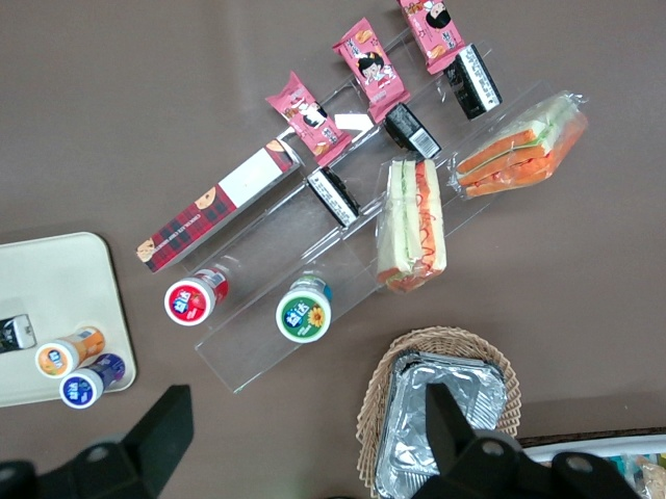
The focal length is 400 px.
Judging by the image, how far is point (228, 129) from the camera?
60.6 cm

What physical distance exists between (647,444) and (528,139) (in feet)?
1.878

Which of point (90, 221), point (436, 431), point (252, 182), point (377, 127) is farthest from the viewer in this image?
point (90, 221)

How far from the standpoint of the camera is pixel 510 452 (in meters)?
0.094

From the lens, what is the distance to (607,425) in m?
0.651

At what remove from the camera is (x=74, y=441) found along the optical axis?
2.242 feet

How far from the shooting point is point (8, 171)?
0.623 meters

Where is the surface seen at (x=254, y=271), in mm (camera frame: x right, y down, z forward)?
(-130, 34, 630)

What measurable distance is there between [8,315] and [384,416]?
0.628 meters

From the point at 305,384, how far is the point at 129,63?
567 mm

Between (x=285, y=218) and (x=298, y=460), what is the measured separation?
16.12 inches

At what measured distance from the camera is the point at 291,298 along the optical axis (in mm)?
397

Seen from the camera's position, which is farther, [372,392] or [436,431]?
[372,392]

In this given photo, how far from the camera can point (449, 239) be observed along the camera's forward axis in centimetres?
61.9

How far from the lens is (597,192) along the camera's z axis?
0.603 meters

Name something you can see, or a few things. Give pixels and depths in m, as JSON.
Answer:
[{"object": "foil container", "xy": [410, 423], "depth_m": 0.594}]

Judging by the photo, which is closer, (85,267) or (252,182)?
(252,182)

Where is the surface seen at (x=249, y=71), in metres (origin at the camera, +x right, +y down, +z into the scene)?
(-0.131, -0.267, 0.594)
